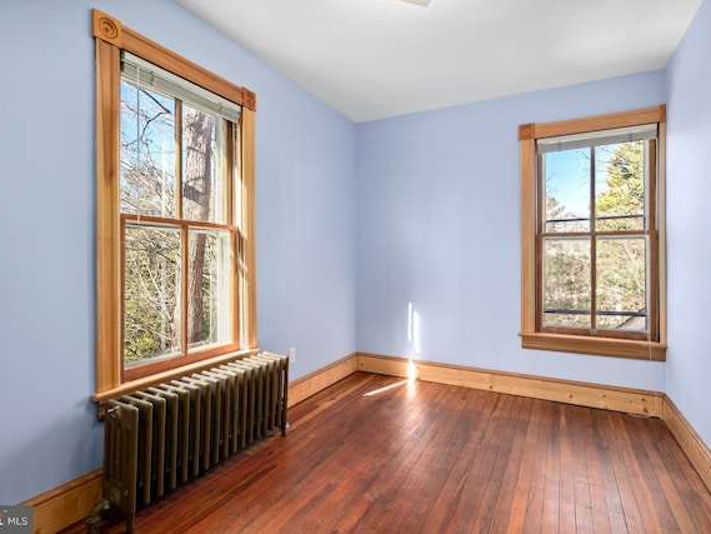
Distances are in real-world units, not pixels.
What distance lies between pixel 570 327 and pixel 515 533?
2248 millimetres

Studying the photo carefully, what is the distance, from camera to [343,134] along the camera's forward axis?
13.8 ft

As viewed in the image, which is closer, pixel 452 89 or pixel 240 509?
pixel 240 509

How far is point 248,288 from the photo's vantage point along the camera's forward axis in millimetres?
2842

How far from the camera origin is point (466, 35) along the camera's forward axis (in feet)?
8.83

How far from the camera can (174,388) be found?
206 centimetres

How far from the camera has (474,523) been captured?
189cm

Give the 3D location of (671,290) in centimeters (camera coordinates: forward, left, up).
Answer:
(306, -243, -18)

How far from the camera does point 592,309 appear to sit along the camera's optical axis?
349 cm

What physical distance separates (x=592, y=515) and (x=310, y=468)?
151 centimetres

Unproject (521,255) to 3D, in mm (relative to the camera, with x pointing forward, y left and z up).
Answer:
(3653, -1542, 105)

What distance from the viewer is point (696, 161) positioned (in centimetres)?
251

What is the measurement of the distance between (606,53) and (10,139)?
374 cm

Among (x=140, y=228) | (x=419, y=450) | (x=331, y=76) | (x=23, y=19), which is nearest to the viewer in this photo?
(x=23, y=19)

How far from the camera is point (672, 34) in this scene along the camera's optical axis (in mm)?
2697

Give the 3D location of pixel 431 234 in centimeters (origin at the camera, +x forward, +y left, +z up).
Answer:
(408, -79, 34)

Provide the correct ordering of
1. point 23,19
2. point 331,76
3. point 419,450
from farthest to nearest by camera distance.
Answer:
1. point 331,76
2. point 419,450
3. point 23,19

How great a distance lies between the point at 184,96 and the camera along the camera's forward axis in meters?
2.37

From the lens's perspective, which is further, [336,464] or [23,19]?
[336,464]

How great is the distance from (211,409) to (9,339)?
1.02m

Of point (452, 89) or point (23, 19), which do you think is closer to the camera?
point (23, 19)

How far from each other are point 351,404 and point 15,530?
7.54 feet

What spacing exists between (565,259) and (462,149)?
4.68ft
